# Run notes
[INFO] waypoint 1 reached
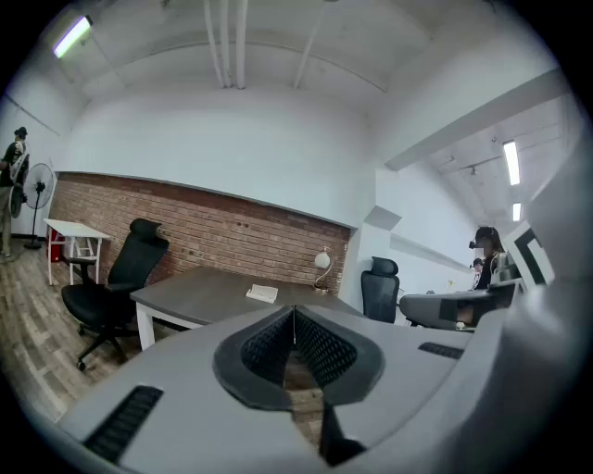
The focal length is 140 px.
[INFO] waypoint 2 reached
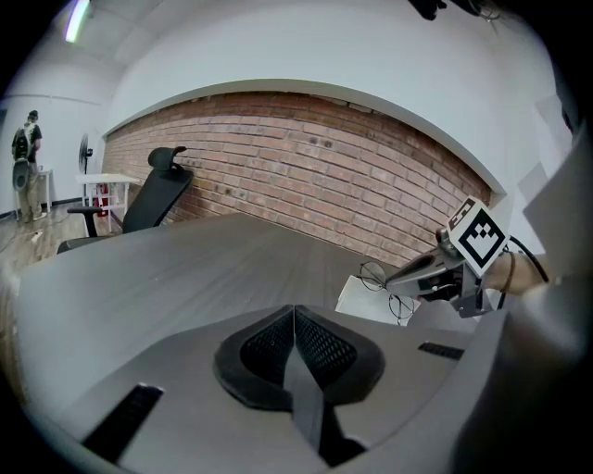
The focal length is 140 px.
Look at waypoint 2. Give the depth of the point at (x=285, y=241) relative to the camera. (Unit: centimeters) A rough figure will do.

Depth: 52 centimetres.

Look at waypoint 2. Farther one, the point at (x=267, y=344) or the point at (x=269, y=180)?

I think the point at (x=269, y=180).

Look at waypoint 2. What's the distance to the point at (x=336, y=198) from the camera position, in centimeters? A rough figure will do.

The camera is 62 centimetres from the point at (x=336, y=198).

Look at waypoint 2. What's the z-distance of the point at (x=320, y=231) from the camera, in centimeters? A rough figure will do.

Close to 68 centimetres.

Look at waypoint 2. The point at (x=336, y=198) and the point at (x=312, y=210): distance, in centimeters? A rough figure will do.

Best guess: 13 centimetres.

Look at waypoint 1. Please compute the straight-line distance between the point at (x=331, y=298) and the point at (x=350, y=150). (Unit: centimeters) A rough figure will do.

Just about 158 centimetres.

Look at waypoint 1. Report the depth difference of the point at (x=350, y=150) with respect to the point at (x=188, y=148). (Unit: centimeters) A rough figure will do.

About 39 centimetres further away.

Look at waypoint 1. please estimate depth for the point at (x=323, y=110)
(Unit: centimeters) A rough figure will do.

It's 135 centimetres away.

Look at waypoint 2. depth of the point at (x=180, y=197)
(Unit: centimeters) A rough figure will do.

The camera is 82 centimetres from the point at (x=180, y=197).

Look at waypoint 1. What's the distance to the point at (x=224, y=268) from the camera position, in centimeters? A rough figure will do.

The point at (x=224, y=268) sits about 119 centimetres away.

